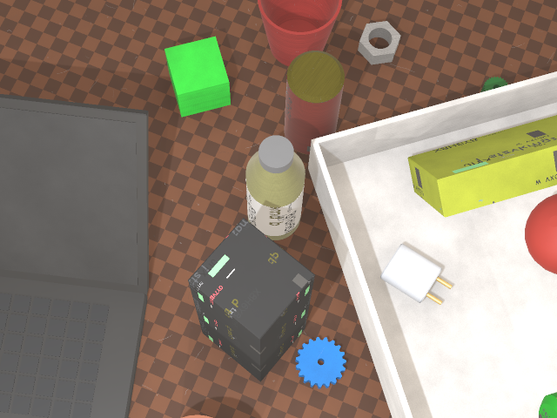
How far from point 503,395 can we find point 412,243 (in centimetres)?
17.1

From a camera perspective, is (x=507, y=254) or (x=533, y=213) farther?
(x=507, y=254)

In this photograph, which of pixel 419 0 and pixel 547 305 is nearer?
pixel 547 305

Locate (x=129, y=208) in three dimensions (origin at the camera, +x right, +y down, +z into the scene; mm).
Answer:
(-135, 0, 911)

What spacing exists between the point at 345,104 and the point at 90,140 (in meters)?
0.301

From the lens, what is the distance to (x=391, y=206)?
3.328 ft

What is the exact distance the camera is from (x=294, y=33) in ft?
3.196

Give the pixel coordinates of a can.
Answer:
(312, 97)

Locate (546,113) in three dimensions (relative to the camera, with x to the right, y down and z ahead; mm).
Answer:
(281, -100, 1050)

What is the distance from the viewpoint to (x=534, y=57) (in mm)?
1075

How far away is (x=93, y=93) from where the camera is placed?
1.054 m

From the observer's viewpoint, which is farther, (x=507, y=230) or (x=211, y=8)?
(x=211, y=8)

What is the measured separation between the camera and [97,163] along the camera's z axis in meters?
0.884

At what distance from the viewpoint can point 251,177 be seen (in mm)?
888

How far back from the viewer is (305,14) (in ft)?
3.514

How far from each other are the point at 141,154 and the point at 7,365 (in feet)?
0.815

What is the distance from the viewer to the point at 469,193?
933mm

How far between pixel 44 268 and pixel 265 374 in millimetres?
235

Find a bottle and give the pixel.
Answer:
(275,188)
